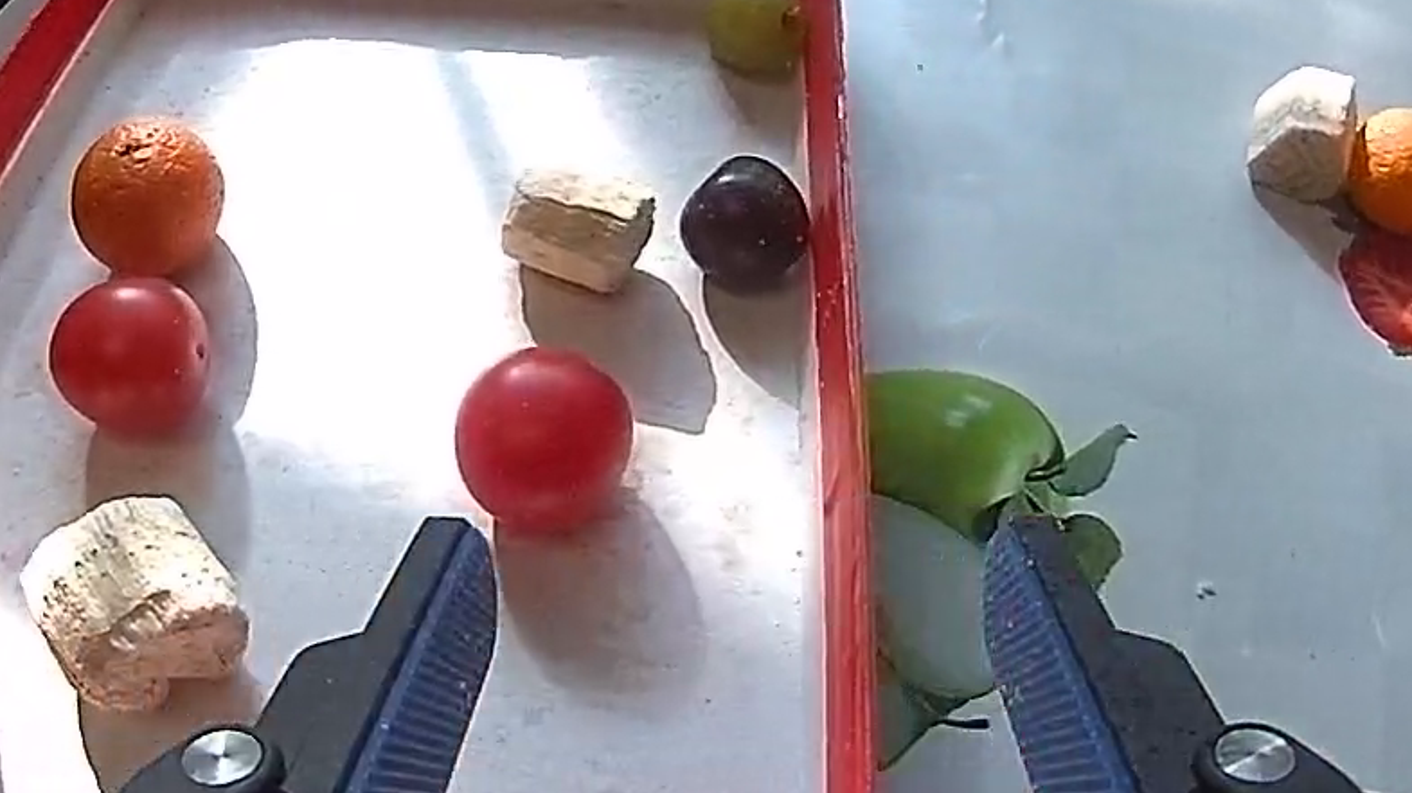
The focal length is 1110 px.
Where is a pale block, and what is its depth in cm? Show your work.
Pixel: (578, 227)
Opposite edges: (511, 203), (644, 248)
Size in pixels = √((644 − 511)² + (248 − 203)²) = 140 px
Physical size ≈ 2.9 cm
Depth = focal length × physical size / size in pixels = 1110 × 2.9 / 140 = 23.0 cm
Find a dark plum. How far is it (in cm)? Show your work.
Pixel: (743, 222)
Opposite edges: (714, 171), (784, 286)
Size in pixels = √((784 − 714)² + (286 − 171)²) = 135 px
Physical size ≈ 2.9 cm
Depth = focal length × physical size / size in pixels = 1110 × 2.9 / 135 = 23.8 cm
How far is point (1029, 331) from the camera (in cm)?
24.5
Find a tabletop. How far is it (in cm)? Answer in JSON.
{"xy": [1153, 11], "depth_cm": 32.8}
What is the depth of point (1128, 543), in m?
0.211
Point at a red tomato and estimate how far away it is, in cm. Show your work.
Pixel: (542, 437)
Opposite edges: (529, 537), (556, 350)
Size in pixels = √((556 − 529)² + (537 − 350)²) = 189 px
Physical size ≈ 3.3 cm
Depth = focal length × physical size / size in pixels = 1110 × 3.3 / 189 = 19.4 cm
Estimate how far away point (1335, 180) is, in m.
0.267
